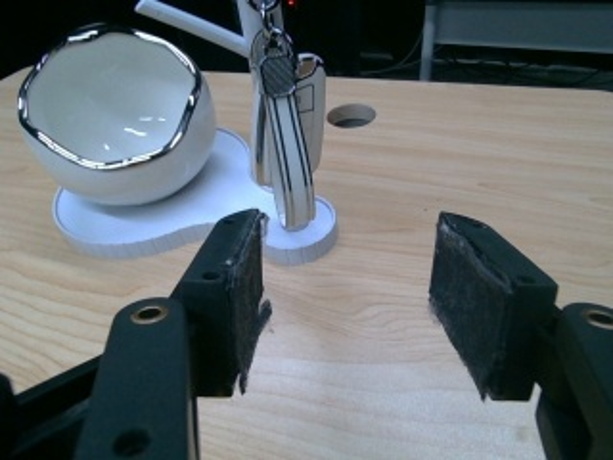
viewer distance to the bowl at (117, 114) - 35 centimetres
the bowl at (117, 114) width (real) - 13 centimetres
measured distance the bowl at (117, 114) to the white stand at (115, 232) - 11 centimetres
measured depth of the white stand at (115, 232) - 31 centimetres
